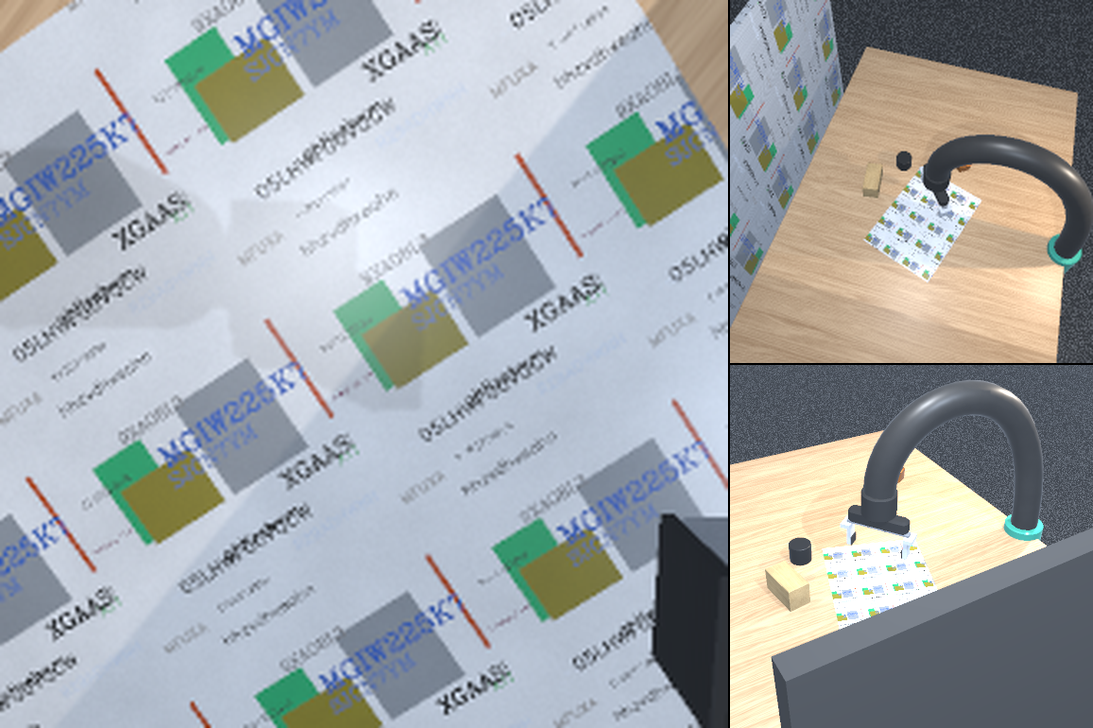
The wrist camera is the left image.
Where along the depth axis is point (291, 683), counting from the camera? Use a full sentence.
The distance from the camera to point (291, 683) comes out to 8.3 inches.
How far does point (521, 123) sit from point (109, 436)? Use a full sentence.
Between point (109, 436) and point (521, 123), the distance is 4.3 inches.
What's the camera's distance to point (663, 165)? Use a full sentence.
Relative to the camera, point (663, 165) sits at a depth of 7.5 inches.
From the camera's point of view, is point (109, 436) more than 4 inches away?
Yes.
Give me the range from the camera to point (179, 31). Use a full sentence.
Looking through the camera, point (179, 31) is about 7.0 inches away.
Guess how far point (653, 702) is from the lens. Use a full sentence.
The distance from the camera to point (653, 702) comes out to 8.5 inches.
